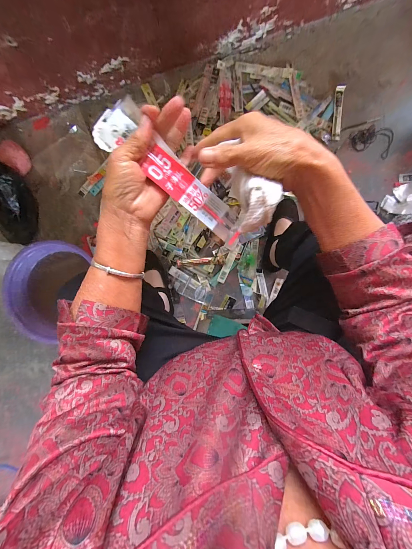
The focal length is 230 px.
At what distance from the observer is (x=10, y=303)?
0.67 meters

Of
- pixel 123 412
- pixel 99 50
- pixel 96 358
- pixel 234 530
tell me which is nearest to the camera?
pixel 234 530

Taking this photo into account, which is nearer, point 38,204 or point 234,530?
point 234,530

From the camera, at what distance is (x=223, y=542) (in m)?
0.10

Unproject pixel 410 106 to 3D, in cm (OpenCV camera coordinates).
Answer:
(64.1, -52.8, 70.7)

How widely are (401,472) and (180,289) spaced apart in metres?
0.64

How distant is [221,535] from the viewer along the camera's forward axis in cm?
10.4

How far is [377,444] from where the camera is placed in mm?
140

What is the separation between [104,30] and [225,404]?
2.735ft

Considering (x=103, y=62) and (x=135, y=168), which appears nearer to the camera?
(x=135, y=168)

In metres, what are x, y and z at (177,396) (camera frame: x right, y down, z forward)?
(-0.028, 0.118, 0.219)

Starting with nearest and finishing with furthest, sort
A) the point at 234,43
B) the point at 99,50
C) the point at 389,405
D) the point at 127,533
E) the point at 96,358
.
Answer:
the point at 127,533, the point at 389,405, the point at 96,358, the point at 99,50, the point at 234,43

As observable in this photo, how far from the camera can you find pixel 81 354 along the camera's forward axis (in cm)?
24.6

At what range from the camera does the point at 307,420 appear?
173 mm

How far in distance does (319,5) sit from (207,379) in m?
1.04

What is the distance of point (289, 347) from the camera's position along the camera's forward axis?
0.25 m

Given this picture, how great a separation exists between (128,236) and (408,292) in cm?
30.3

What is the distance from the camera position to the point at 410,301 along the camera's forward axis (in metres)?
0.23

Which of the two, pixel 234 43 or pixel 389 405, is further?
pixel 234 43

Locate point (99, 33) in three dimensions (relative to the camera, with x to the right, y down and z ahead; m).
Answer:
(-0.260, -0.589, 0.553)

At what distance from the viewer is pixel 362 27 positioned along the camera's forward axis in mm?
704

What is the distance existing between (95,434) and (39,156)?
902 mm

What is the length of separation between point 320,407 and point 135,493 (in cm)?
14.3
